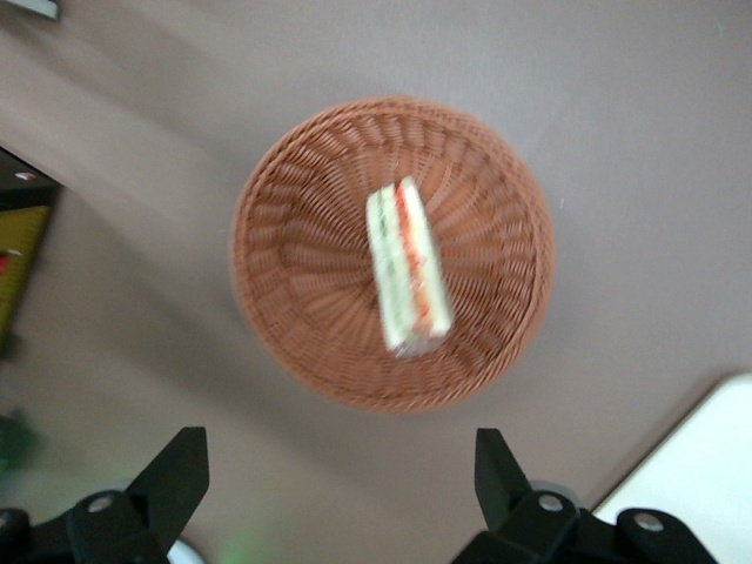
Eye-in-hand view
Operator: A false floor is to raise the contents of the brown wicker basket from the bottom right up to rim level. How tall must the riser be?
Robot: roughly 4.6 centimetres
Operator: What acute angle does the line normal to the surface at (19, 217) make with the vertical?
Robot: roughly 89 deg
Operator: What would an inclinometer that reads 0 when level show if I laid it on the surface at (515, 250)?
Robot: roughly 60 deg
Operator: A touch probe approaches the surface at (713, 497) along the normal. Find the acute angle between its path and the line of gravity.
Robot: roughly 0 deg
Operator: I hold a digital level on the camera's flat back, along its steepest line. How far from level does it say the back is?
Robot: roughly 18 deg
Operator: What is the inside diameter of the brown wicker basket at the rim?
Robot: roughly 27.4 centimetres
